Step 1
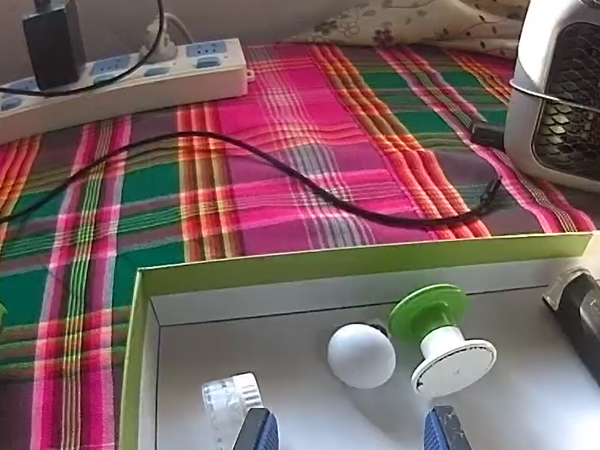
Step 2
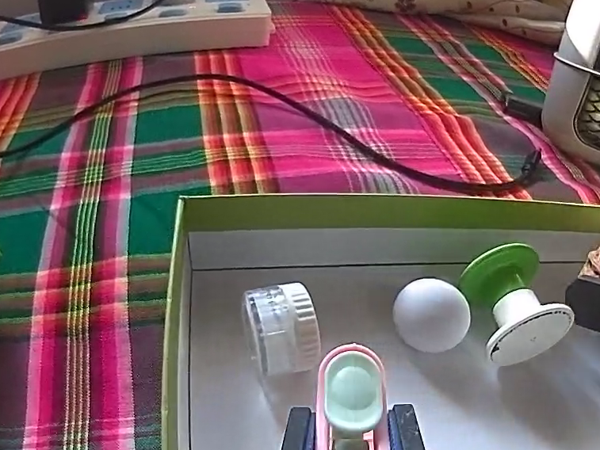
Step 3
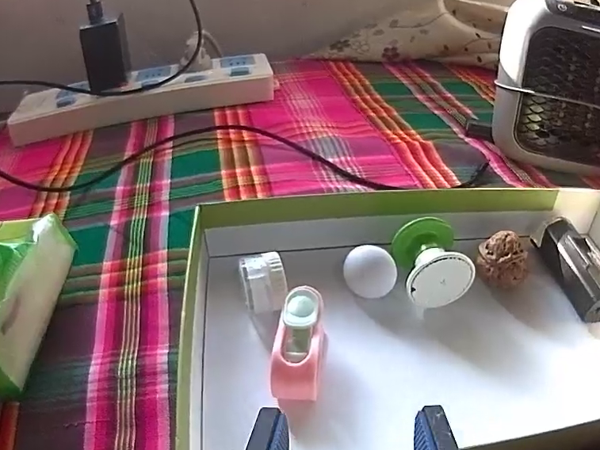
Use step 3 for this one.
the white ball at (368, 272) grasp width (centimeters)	2.6
